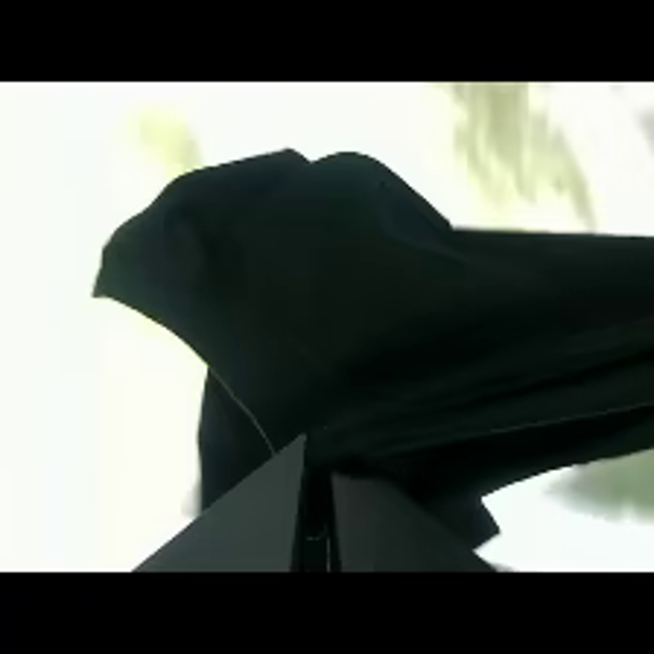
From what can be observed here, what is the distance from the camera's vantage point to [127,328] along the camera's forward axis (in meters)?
0.501

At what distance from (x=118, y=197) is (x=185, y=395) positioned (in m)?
0.151

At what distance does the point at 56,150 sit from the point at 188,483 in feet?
0.839

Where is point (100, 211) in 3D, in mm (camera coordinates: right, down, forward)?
(-146, -91, 502)

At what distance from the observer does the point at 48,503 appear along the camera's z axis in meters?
0.473

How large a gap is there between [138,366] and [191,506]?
10.6 cm

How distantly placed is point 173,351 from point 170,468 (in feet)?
0.272

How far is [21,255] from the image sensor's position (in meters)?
0.484

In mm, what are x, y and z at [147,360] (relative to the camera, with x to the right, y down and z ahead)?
(-112, 16, 500)

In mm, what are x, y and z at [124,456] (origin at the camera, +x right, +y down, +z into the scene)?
(-126, 83, 491)

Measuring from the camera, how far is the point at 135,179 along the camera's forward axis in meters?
0.503

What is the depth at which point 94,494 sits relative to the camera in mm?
483

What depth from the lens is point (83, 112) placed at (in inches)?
19.90

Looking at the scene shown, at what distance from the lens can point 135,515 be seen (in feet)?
1.603

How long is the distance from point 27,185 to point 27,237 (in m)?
0.040

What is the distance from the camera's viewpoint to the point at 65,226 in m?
0.497

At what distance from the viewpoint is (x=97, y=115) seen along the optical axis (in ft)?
1.658
